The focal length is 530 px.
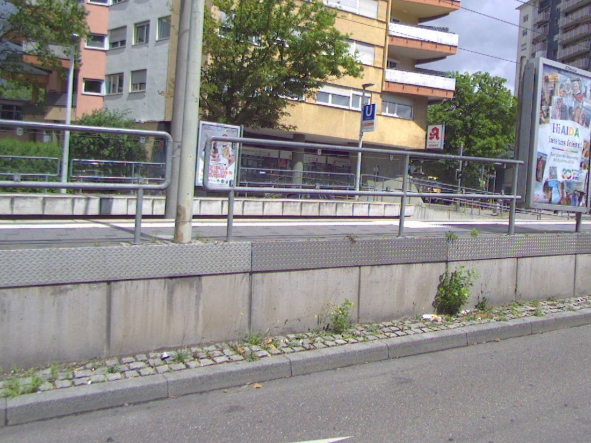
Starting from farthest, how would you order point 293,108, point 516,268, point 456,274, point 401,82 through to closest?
point 401,82 > point 293,108 > point 516,268 > point 456,274

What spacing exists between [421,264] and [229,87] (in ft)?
70.2

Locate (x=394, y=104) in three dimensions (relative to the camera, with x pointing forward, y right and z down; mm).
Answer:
(33155, 6279, -7155)

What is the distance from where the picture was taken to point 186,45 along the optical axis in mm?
4301

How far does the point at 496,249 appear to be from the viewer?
6329 mm

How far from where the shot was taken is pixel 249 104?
2440 cm

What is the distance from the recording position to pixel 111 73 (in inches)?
1347

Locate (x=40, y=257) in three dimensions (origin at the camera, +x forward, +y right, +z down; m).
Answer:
(3.92, -1.85, 0.25)

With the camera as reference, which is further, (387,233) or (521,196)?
(521,196)

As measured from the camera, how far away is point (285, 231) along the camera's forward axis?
19.0 feet

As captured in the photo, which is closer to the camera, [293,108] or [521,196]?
[521,196]

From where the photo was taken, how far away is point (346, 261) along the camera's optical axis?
5242 millimetres

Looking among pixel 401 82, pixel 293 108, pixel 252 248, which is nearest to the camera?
pixel 252 248

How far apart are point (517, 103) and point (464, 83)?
119ft

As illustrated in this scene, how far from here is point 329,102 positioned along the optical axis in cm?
3084

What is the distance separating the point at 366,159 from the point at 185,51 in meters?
30.0

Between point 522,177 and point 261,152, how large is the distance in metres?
27.6

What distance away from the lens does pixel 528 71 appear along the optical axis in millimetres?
6585

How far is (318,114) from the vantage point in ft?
101

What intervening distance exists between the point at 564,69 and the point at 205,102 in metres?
19.6

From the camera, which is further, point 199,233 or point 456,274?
point 456,274

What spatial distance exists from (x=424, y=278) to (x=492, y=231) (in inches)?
53.3

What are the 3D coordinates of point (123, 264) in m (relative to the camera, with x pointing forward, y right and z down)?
(4.18, -1.34, 0.32)
